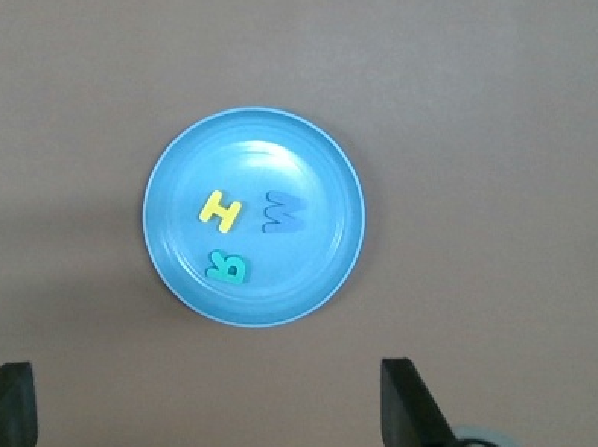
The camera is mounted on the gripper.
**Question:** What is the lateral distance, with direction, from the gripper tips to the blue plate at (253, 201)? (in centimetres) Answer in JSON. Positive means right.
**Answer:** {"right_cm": 1.9}

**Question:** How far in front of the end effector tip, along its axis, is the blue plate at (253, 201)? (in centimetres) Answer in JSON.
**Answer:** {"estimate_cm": 37.6}

